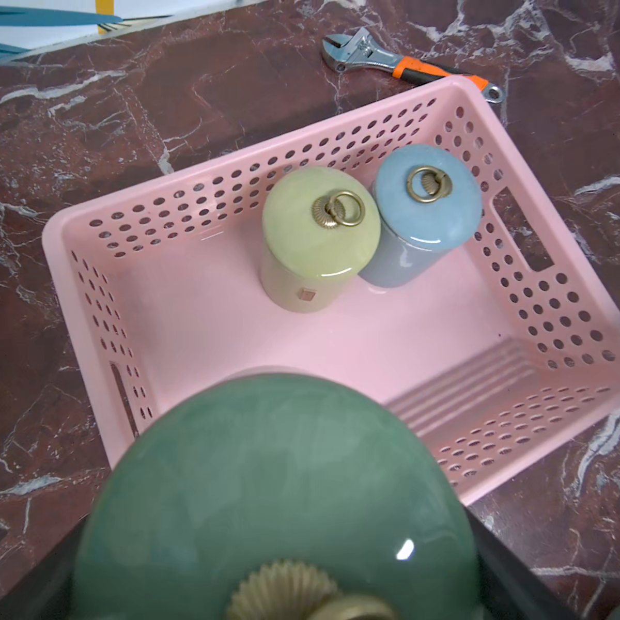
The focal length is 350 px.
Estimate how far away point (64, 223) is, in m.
0.22
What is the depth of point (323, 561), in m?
0.06
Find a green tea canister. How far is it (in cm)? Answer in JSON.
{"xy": [275, 483], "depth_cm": 6.3}
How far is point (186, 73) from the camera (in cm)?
35.8
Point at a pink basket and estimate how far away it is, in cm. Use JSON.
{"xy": [554, 300], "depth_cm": 27.8}
